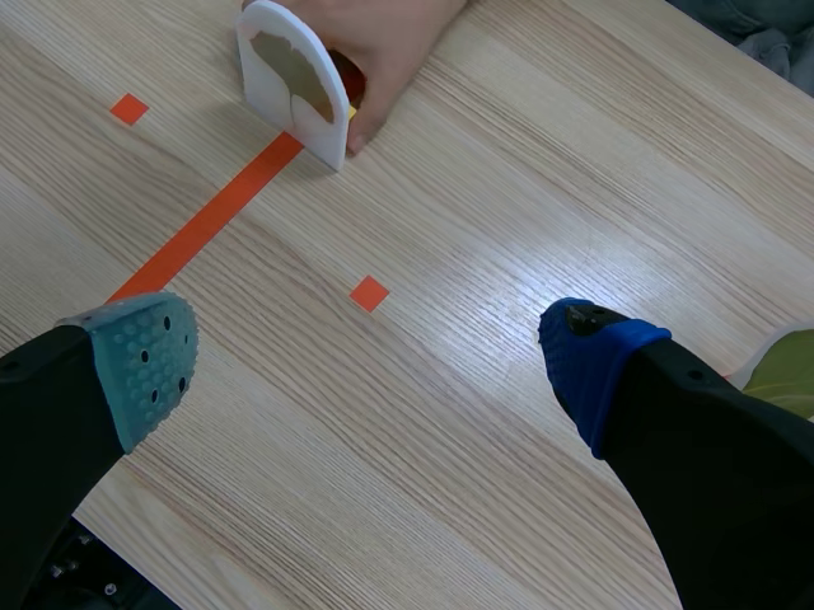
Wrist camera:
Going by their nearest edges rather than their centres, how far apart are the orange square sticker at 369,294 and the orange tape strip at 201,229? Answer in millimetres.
98 mm
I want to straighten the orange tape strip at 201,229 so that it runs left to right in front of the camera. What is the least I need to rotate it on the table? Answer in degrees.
53 degrees
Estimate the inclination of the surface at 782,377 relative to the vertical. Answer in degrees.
1 degree
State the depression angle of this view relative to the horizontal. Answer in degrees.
72 degrees
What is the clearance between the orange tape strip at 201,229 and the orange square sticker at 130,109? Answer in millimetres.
84 mm
